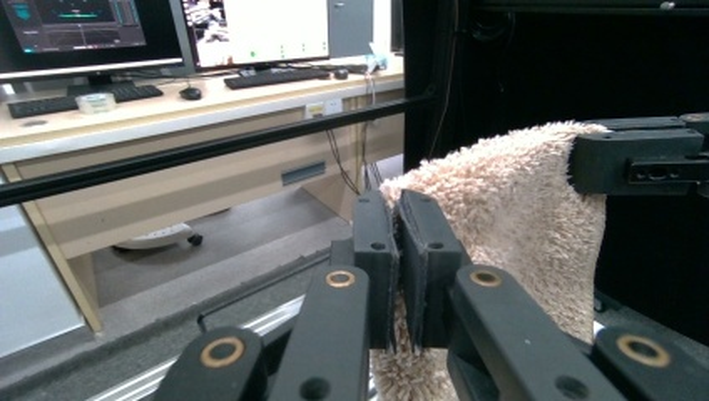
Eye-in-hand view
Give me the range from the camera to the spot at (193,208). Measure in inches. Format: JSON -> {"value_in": 53.6}
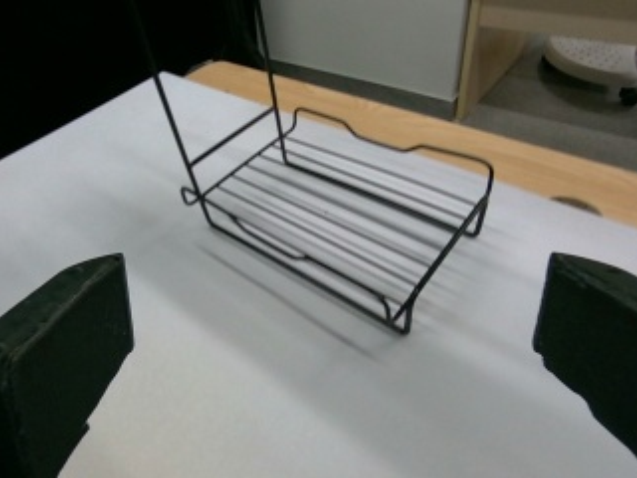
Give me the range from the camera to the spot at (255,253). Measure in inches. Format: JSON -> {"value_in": 13.9}
